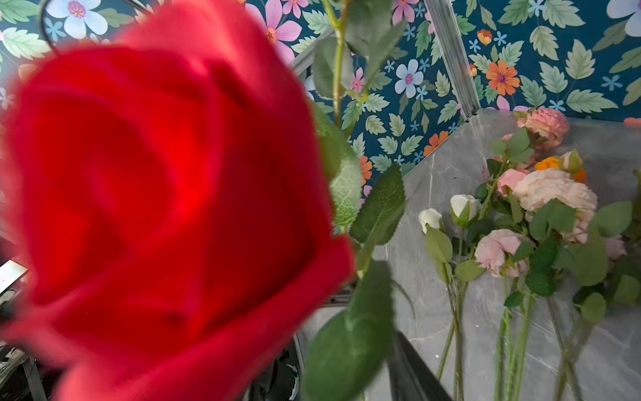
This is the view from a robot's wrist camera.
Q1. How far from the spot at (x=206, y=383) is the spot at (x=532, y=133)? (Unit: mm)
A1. 596mm

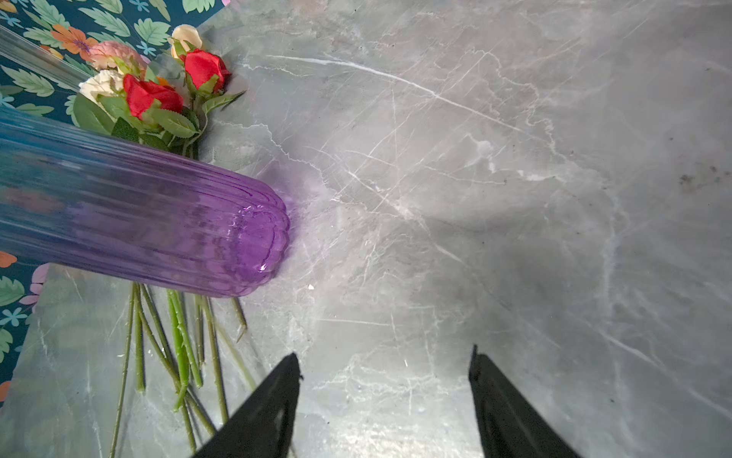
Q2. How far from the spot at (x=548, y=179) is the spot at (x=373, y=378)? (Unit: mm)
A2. 174mm

